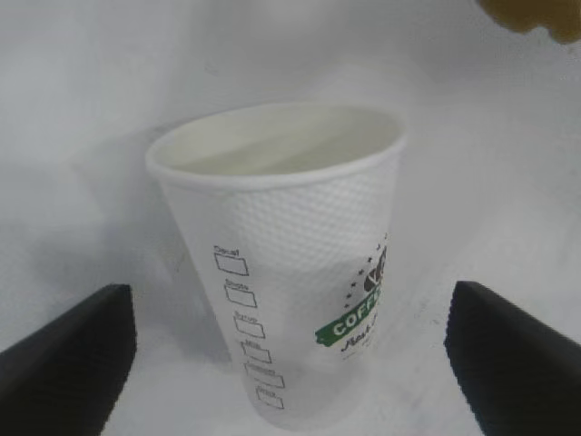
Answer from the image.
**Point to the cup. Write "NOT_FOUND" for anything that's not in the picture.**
(x=282, y=273)

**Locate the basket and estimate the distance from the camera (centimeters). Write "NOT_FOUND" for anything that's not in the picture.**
NOT_FOUND

